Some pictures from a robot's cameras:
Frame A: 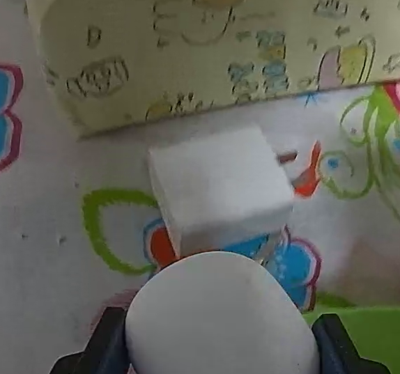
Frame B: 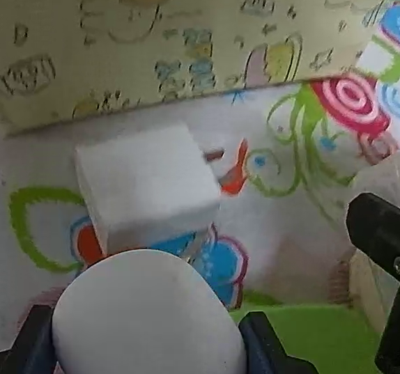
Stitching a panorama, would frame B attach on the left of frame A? no
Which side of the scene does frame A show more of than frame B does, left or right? left
